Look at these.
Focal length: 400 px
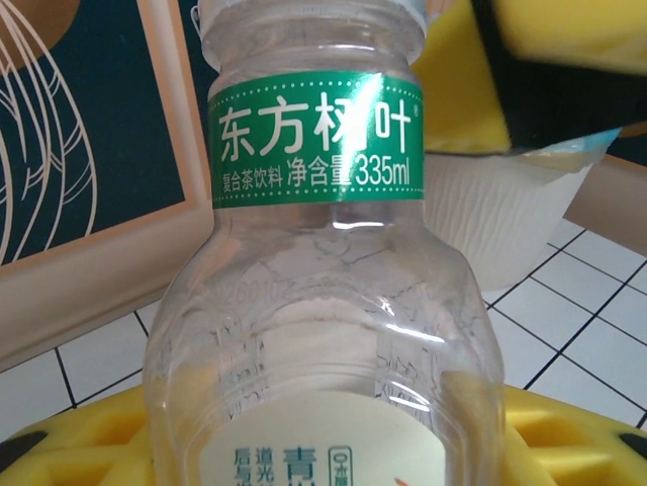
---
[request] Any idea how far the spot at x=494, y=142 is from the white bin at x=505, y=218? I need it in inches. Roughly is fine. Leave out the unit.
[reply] 15
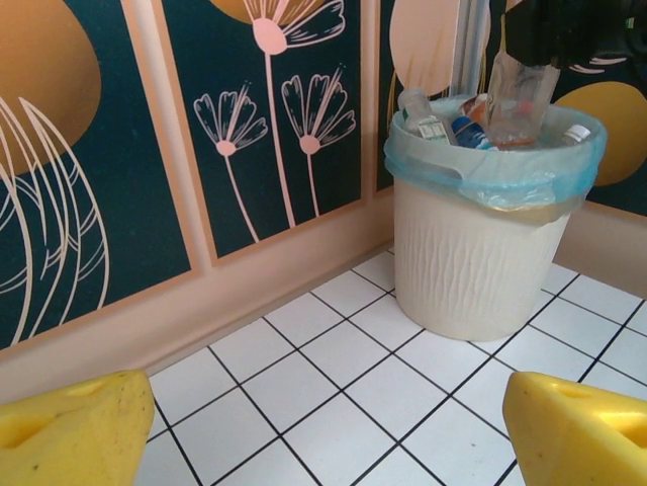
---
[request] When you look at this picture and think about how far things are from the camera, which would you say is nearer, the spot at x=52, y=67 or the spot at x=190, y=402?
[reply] spot at x=52, y=67
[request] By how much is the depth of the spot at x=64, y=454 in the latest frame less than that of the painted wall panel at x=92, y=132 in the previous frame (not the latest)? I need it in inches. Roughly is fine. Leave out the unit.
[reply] 15
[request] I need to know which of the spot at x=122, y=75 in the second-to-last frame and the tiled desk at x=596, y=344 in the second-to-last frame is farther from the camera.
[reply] tiled desk at x=596, y=344 in the second-to-last frame
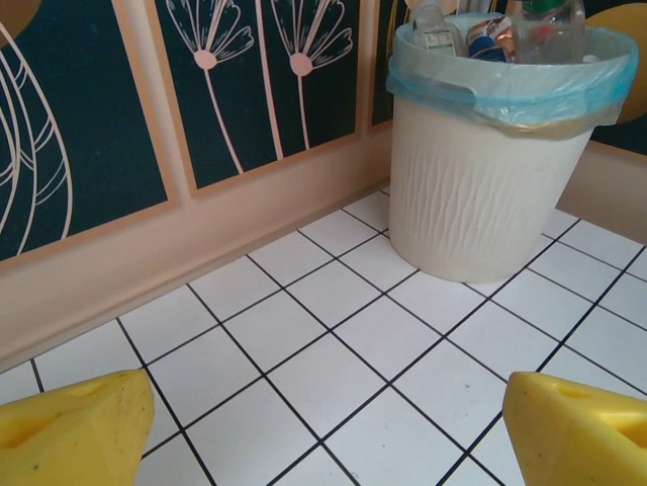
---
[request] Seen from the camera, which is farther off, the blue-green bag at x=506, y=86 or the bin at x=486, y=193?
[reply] bin
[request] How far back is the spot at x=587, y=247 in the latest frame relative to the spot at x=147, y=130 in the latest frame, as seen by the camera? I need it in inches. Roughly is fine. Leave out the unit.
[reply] 6
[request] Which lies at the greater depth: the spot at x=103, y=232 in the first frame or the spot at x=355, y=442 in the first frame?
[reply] spot at x=103, y=232 in the first frame
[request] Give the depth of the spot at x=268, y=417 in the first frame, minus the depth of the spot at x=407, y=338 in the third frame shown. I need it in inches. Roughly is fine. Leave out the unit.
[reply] -17
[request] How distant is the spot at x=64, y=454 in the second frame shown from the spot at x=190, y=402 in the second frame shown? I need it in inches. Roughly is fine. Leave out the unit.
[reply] 20
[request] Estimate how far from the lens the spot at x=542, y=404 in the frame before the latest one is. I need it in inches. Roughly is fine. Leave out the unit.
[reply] 3
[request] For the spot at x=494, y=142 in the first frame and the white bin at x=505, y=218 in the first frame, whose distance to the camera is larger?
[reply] white bin at x=505, y=218 in the first frame
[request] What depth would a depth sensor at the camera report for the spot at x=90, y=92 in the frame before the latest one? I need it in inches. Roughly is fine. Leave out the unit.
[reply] 17
